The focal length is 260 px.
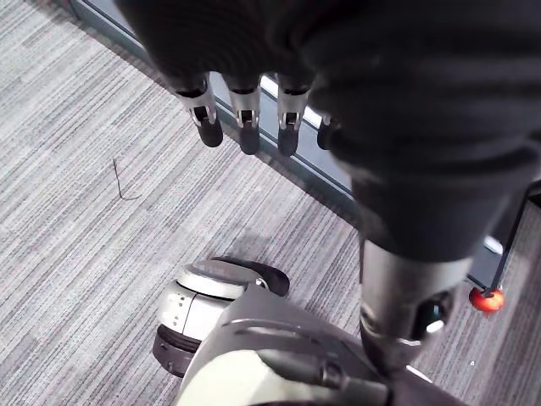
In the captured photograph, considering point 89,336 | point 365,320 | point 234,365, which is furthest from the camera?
point 89,336

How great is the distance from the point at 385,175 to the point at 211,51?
6.4 cm

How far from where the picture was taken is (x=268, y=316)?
0.170 metres

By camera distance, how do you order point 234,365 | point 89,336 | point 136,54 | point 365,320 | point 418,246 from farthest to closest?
point 136,54, point 89,336, point 234,365, point 365,320, point 418,246

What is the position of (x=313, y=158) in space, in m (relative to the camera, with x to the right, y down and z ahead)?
(0.082, -0.084, 0.489)

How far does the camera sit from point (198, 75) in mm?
101

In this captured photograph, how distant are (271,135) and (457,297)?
552 mm

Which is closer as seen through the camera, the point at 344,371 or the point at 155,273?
the point at 344,371

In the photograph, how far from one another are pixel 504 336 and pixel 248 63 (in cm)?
79.8

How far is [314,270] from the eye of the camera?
56.6 centimetres

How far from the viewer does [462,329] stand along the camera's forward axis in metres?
0.553

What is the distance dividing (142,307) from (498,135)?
59.7 centimetres

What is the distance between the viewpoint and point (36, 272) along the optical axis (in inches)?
20.22

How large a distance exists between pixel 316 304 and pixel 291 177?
294 mm

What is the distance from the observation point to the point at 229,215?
1.904ft

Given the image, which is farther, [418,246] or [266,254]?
[266,254]

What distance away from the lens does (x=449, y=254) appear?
0.224 feet

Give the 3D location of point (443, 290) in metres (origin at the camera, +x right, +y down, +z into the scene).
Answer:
(0.052, 0.026, 0.075)

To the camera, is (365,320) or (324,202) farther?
(324,202)

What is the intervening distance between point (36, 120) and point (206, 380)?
0.739 metres

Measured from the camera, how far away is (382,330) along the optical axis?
0.299 ft

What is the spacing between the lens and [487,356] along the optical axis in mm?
543

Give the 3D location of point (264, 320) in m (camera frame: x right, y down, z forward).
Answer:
(-0.004, 0.069, 0.148)
